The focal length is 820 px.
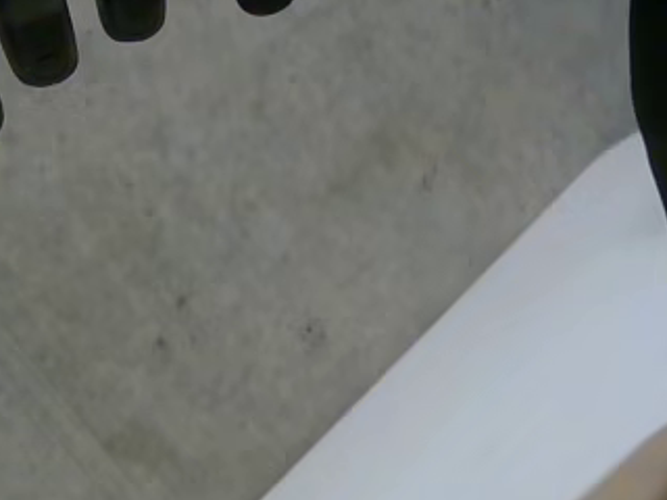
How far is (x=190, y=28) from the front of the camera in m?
0.74

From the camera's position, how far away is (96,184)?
661 millimetres

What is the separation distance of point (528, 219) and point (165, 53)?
0.41m

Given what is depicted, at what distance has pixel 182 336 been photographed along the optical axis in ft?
2.18

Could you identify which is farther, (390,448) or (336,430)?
(336,430)

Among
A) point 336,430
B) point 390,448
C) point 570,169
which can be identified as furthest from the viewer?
point 570,169

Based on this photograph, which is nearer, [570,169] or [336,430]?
[336,430]

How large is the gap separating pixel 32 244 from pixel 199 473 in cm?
22.4

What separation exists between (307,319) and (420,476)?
0.843 feet

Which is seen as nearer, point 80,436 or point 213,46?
point 80,436

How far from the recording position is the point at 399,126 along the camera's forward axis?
82.2 cm

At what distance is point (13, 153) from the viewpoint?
25.03 inches

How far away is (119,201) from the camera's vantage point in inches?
26.27

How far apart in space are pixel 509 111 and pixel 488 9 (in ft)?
0.38

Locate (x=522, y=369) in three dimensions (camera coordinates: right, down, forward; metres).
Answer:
(0.121, 0.078, 0.530)

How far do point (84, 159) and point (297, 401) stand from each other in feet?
0.88

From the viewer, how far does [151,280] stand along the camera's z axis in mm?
664

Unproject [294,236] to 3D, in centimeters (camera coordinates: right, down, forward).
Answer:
(-3.5, -1.1, 73.6)

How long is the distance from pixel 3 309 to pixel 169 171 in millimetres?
181

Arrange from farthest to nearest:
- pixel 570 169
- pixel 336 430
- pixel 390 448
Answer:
pixel 570 169 > pixel 336 430 > pixel 390 448

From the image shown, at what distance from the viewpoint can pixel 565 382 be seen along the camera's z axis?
0.47 meters

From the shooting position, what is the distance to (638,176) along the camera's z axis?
75.0 centimetres

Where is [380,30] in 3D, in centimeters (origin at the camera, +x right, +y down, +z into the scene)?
(4.5, -21.7, 83.9)
